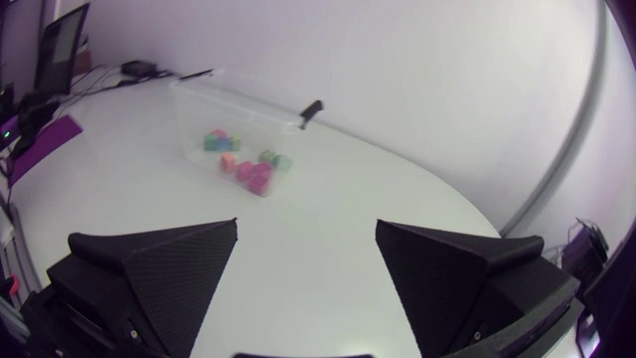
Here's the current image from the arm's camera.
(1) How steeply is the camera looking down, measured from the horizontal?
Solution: 37 degrees
